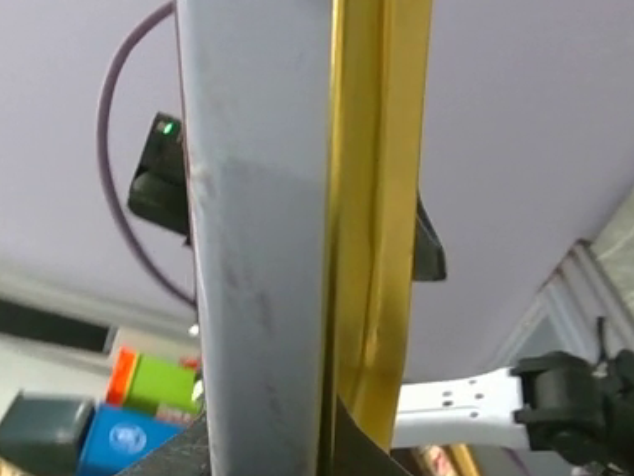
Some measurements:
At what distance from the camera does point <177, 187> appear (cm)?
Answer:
41.2 centimeters
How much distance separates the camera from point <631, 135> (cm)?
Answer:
77.9 centimeters
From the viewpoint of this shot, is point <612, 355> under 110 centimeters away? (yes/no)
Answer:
yes
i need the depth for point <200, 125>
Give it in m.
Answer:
0.062 meters
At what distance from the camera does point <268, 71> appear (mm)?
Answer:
60 millimeters
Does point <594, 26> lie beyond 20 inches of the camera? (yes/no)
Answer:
yes
